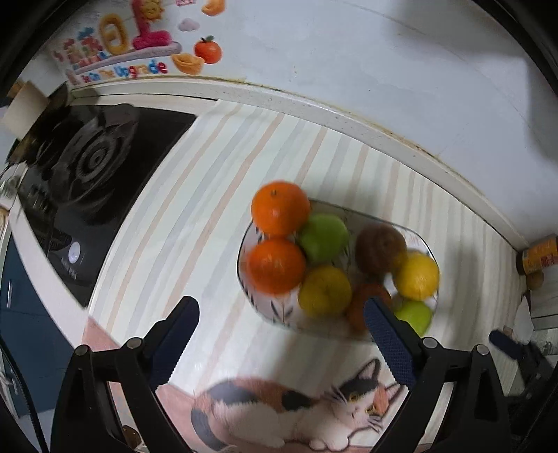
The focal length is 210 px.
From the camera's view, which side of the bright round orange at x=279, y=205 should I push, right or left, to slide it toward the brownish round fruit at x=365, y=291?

left

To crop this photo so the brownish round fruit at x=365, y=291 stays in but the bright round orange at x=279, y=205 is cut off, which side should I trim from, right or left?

left

